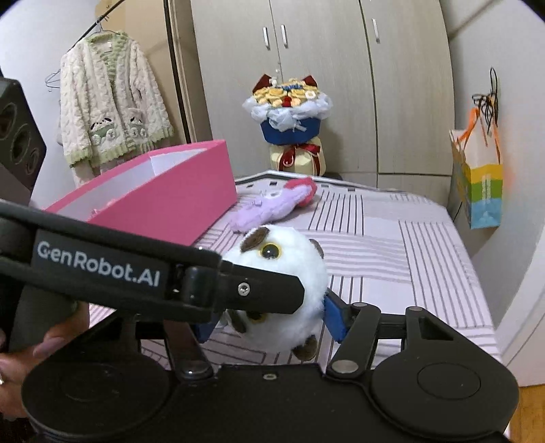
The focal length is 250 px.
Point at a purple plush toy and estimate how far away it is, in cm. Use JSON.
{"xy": [273, 207], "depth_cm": 34.0}
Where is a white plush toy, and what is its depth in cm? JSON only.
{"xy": [281, 249], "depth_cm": 12.1}
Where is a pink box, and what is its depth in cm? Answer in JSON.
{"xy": [169, 194], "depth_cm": 29.1}
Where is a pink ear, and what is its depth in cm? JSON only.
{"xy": [307, 200], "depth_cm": 36.8}
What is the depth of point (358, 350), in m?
0.063
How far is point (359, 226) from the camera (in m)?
0.328
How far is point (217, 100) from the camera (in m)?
0.967
